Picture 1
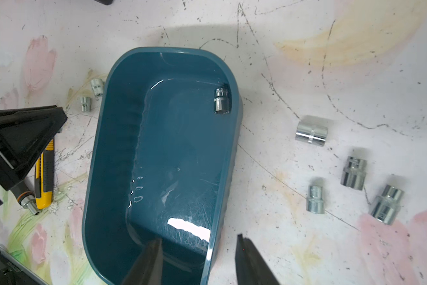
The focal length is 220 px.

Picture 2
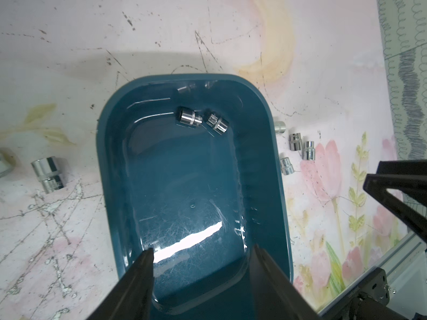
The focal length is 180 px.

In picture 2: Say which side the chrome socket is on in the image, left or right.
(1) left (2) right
1

